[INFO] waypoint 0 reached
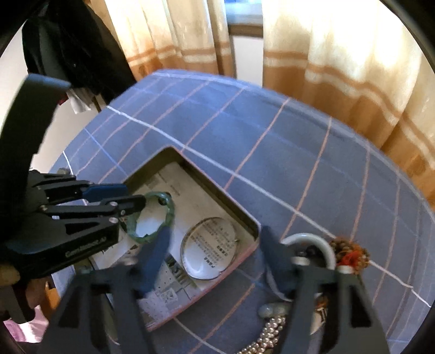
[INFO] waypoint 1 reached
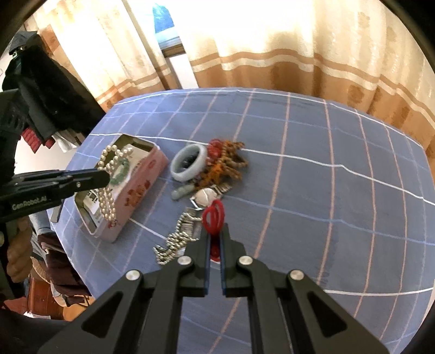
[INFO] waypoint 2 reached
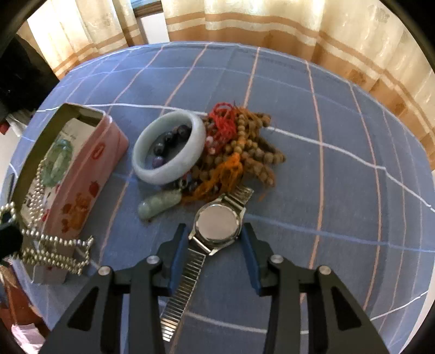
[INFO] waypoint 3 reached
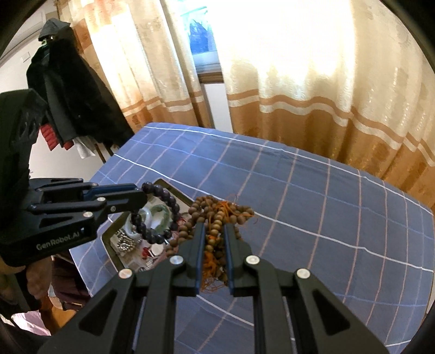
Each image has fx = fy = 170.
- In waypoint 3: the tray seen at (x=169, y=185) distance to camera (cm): 36.1
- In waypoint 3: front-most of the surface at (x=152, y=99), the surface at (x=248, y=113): surface at (x=248, y=113)
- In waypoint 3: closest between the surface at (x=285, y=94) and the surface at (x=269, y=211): surface at (x=269, y=211)
